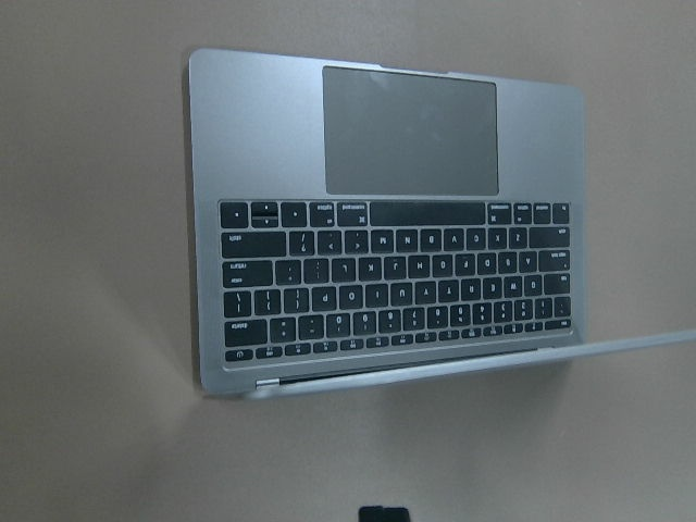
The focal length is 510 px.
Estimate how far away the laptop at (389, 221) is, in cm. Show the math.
Physical size ~ 22.1 cm
Endpoints: (384, 67), (395, 381)
Apparent size = sqrt((395 - 384)**2 + (381 - 67)**2) = 314 px
Depth = focal length * physical size / apparent size = 510 * 22.1 / 314 = 35.9 cm
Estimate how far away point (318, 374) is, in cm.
34.0
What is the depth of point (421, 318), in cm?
36.4
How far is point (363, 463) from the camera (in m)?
0.363
